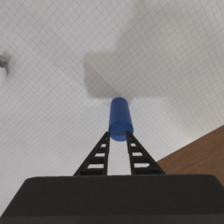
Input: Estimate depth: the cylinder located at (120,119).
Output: Roughly 16.7 cm.
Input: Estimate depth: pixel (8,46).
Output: Roughly 21.2 cm.
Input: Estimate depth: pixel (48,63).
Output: Roughly 22.1 cm.
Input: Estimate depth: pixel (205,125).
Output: Roughly 26.5 cm.
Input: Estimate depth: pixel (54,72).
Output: Roughly 22.8 cm.
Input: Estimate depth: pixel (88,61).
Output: Roughly 21.8 cm.
